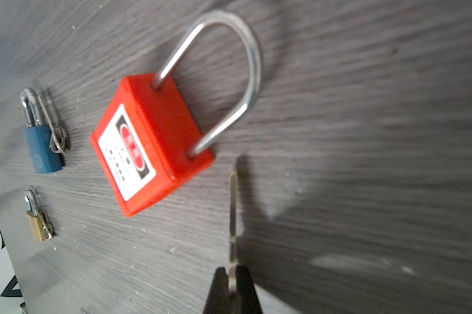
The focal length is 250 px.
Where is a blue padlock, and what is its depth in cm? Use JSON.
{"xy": [37, 133], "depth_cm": 18.6}
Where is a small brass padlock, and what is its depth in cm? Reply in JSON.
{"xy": [42, 232], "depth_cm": 27.1}
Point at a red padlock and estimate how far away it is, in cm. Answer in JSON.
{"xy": [151, 147], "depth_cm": 8.5}
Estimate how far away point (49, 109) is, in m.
0.193
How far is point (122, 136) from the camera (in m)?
0.096
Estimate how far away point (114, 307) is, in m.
0.203
